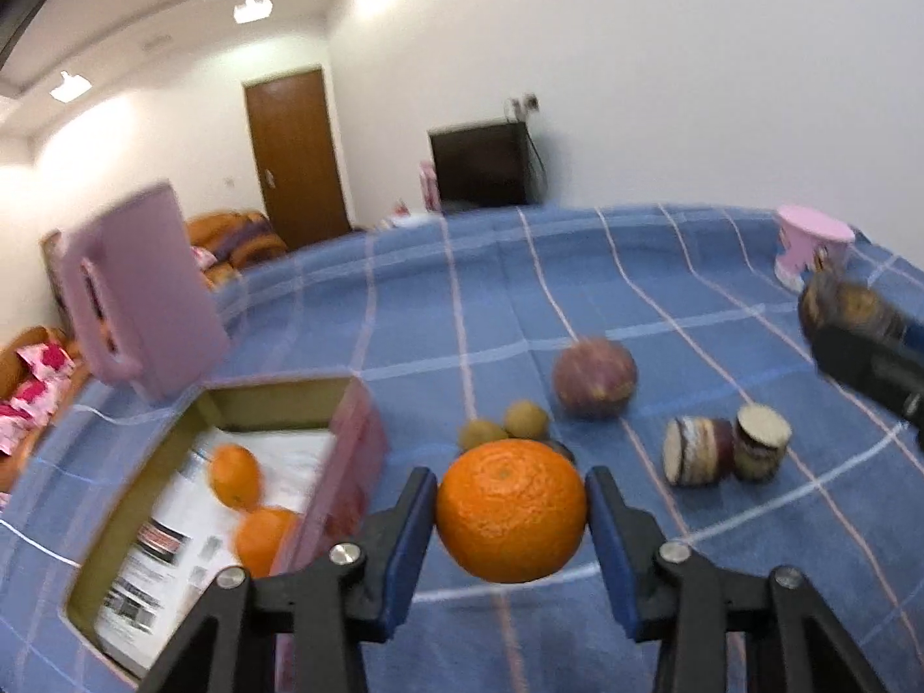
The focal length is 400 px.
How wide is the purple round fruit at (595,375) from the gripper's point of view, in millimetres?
48
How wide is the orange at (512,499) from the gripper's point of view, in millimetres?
42
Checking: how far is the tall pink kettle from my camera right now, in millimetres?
316
